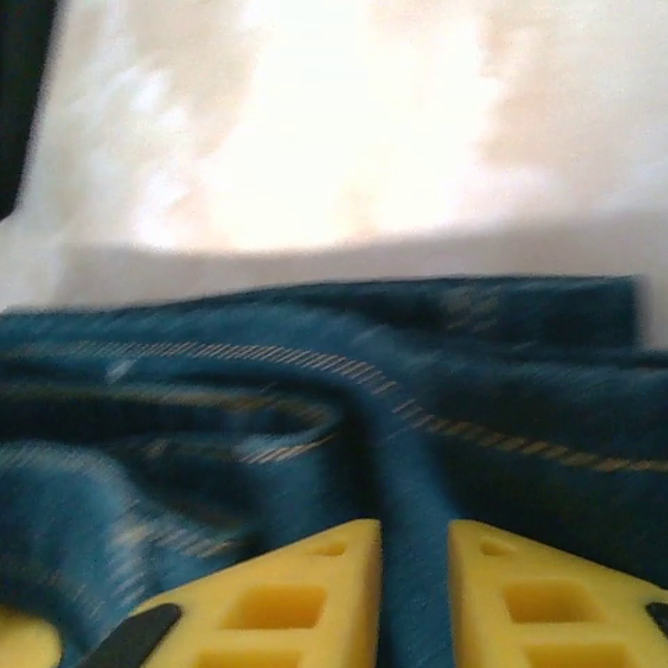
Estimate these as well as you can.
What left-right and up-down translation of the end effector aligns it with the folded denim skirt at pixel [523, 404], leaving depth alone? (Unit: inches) right by 0.7 inches, up by 0.9 inches
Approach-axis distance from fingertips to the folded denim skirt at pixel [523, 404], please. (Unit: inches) 0.4 inches
